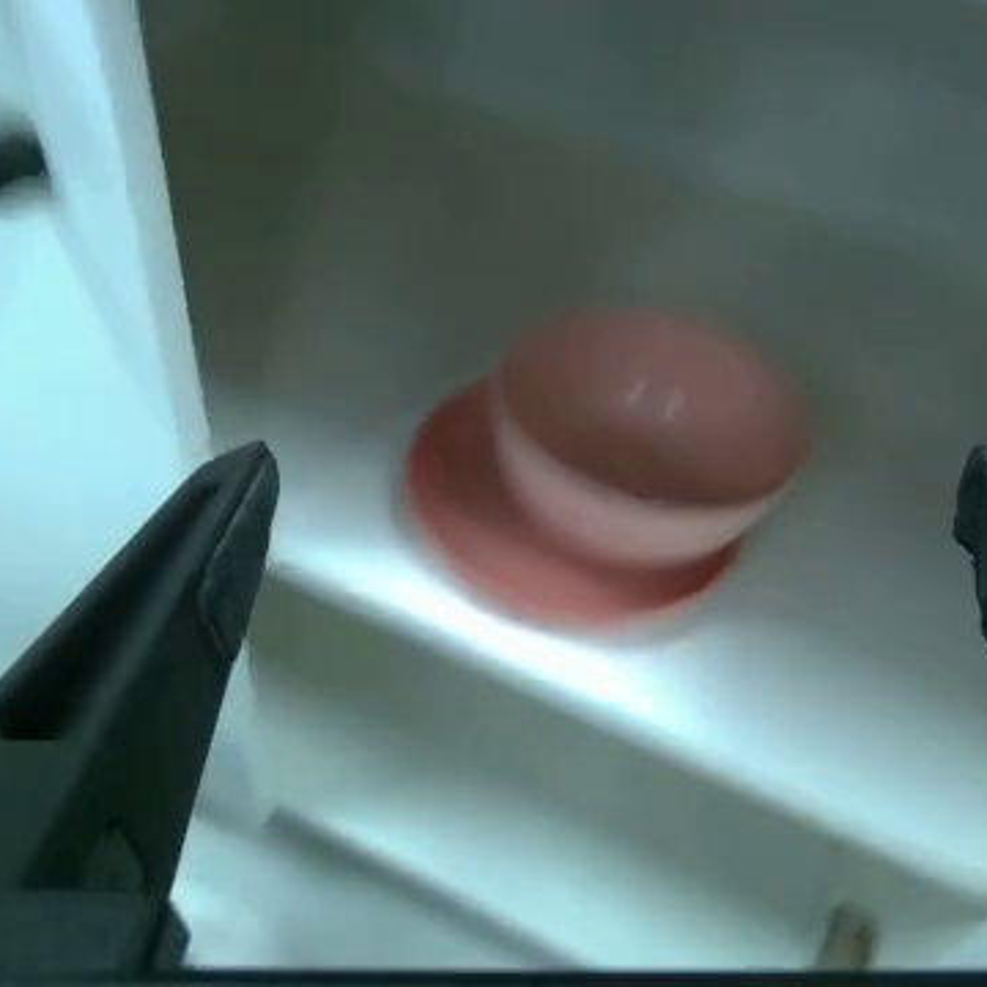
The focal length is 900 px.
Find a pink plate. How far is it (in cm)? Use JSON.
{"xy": [555, 588], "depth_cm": 38.2}
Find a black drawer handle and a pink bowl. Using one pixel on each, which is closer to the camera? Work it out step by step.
Black drawer handle: at (1, 160), depth ≈ 26.4 cm
Pink bowl: at (648, 412), depth ≈ 43.7 cm
Comparison: 26.4 < 43.7
Answer: black drawer handle
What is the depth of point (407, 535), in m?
0.406
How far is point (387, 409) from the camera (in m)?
0.453
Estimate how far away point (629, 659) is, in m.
0.376
